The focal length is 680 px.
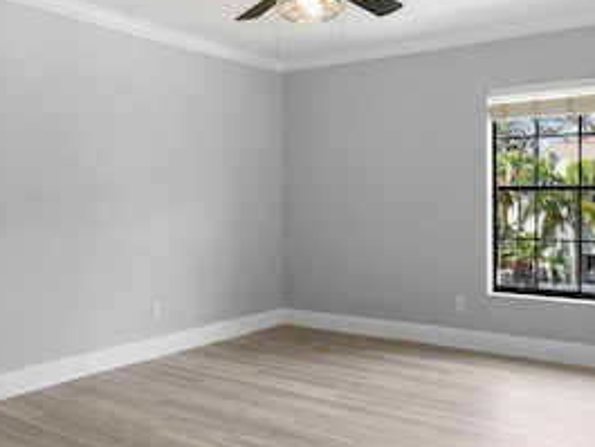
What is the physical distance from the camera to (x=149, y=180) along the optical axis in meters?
5.30

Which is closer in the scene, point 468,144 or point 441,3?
point 441,3

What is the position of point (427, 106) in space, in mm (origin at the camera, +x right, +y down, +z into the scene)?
(1075, -1006, 6136)

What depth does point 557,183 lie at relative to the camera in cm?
585

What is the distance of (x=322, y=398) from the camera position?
435 cm

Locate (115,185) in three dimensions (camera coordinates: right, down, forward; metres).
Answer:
(-1.39, -0.29, 4.97)

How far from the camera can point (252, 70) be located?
650 centimetres

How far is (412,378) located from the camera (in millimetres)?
4901

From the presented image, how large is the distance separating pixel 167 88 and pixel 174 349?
2.15m

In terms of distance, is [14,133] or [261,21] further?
[261,21]

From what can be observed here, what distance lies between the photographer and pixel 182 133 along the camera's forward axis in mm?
5636

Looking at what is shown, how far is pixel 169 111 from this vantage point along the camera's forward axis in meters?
5.49

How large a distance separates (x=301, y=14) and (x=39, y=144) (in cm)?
199

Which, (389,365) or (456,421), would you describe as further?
(389,365)

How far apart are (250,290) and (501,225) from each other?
2.26 m

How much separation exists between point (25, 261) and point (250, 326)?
8.71 ft

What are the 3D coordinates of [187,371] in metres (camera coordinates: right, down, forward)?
(-0.82, 1.09, 4.90)

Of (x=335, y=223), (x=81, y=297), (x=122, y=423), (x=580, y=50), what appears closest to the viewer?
(x=122, y=423)

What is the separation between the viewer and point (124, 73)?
504 cm

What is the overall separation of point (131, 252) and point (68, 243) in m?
0.64

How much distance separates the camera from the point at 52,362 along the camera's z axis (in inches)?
174

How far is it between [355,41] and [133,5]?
6.97ft

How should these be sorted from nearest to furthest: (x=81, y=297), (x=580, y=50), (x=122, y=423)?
(x=122, y=423)
(x=81, y=297)
(x=580, y=50)
